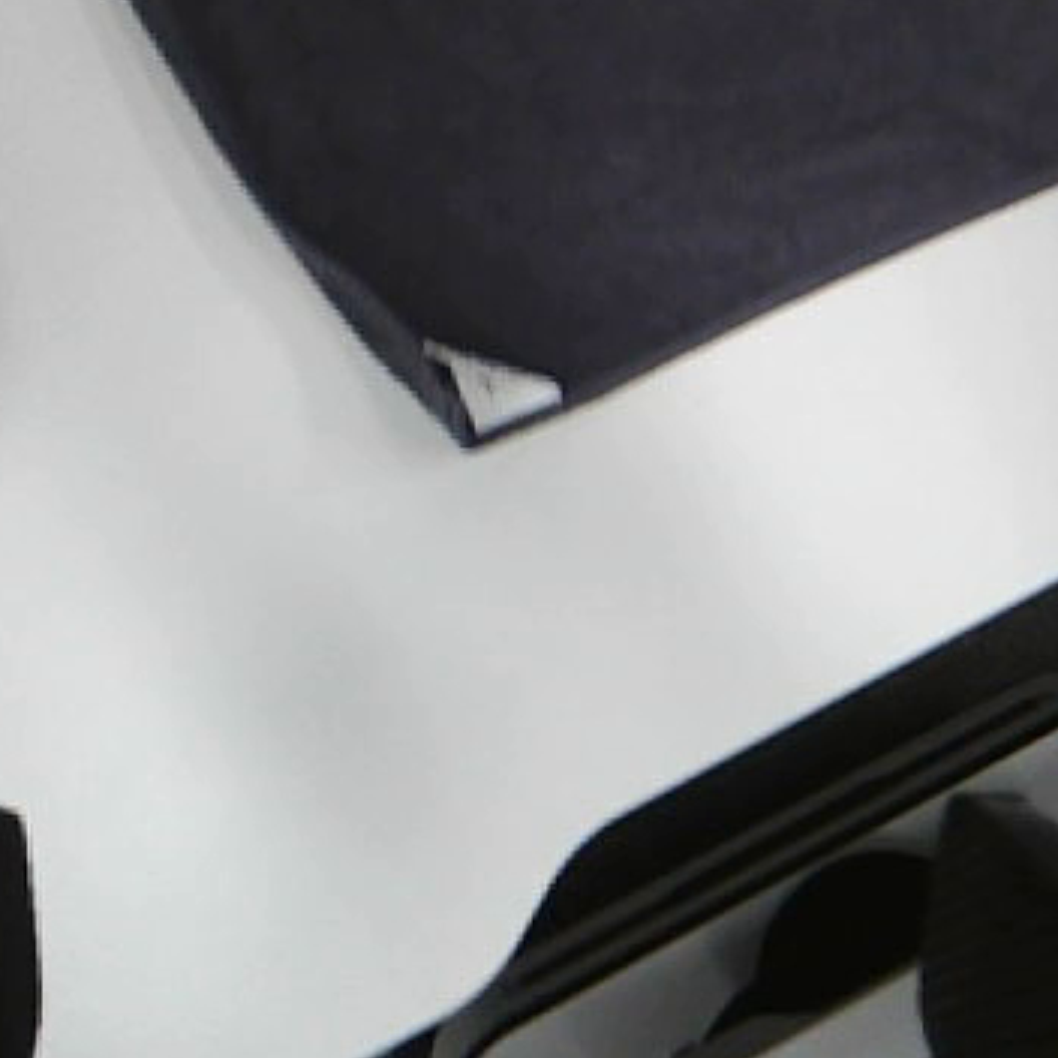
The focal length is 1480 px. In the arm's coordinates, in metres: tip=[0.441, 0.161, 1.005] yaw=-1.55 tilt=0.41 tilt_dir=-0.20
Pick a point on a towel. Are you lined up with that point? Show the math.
Towel: at (728, 70)
Spot straight below the gripper: (358, 669)
Offset right in the picture ≈ 0.099 m
Offset up in the picture ≈ 0.165 m
Picture right, in the arm's axes = (cos(yaw), sin(yaw)) = (cos(-1.55), sin(-1.55)) = (0.021, -1.000)
Picture up, in the arm's axes = (-sin(yaw), cos(yaw)) = (1.000, 0.021)
Move = offset right * picture right + offset up * picture up = 0.099 * (0.021, -1.000) + 0.165 * (1.000, 0.021) = (0.167, -0.096) m
Goal = tip + move = (0.441, 0.161) + (0.167, -0.096) = (0.608, 0.065) m
Length of the move = sqrt(0.167^2 + (-0.096)^2) = 0.193 m
Lined up (within 0.02 m)? 0.193 >= 0.02, so no
